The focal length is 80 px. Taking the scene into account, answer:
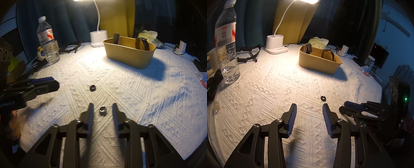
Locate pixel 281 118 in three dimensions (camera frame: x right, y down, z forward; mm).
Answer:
(-33, 39, 82)

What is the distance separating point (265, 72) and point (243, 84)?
7.8cm

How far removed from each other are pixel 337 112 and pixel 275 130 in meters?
0.151

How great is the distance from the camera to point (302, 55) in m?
0.250

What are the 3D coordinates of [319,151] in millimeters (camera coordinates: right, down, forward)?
(17, 115, 100)

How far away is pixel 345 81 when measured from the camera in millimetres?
286

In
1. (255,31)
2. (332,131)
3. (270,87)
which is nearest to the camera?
(332,131)

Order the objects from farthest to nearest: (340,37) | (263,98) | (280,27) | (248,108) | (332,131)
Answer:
(340,37) → (280,27) → (263,98) → (248,108) → (332,131)

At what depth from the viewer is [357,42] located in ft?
2.833

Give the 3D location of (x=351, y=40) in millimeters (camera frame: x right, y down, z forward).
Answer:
(609, -633, 900)

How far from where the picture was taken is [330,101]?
194 mm

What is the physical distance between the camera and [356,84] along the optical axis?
11.38 inches

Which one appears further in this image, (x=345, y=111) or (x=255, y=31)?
(x=255, y=31)

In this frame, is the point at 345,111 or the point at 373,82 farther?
the point at 373,82

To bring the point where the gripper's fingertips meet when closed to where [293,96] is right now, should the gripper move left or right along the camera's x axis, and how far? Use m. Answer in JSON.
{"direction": "left", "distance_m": 0.038}

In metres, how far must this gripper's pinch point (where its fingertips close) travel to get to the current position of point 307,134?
0.054

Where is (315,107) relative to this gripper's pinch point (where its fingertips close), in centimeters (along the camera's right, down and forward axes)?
(1.2, 1.7, 3.9)

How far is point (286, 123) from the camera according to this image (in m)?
0.073

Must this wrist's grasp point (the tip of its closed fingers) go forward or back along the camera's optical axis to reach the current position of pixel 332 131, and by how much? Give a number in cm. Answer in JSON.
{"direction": "back", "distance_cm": 6.3}

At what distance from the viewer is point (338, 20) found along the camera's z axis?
67.9cm

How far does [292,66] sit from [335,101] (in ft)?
0.599

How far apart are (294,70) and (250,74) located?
13.9cm

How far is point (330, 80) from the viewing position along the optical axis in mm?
263

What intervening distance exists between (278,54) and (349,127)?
1.161 ft

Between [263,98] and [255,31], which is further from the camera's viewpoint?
[255,31]

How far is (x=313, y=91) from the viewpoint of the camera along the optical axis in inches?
8.05

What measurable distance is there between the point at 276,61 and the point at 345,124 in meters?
0.283
